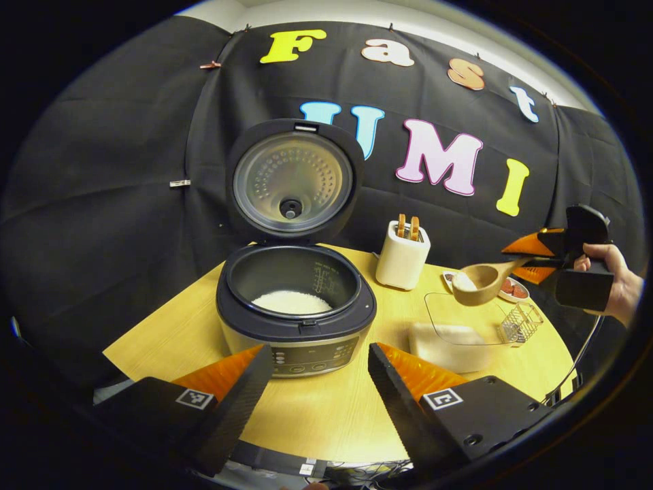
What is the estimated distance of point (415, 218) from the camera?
0.581m

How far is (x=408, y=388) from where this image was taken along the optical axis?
78 millimetres

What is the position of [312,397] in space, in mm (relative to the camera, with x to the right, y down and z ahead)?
(-19, 258, 250)

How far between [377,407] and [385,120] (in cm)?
94.9

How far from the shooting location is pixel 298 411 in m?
0.219

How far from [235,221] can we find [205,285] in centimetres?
25.1

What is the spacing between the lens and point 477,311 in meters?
0.491

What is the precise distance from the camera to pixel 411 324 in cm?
44.8

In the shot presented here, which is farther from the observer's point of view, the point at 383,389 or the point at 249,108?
the point at 249,108

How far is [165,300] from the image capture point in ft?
2.537

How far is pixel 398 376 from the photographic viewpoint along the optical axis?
0.092 metres

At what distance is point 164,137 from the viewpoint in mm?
574

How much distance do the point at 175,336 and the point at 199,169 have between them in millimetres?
807

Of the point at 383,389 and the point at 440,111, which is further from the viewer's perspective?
the point at 440,111

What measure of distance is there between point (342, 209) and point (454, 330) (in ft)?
1.286

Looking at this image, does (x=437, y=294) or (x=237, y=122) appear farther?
(x=237, y=122)

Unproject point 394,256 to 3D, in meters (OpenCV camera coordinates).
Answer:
(0.180, 0.033, 0.558)
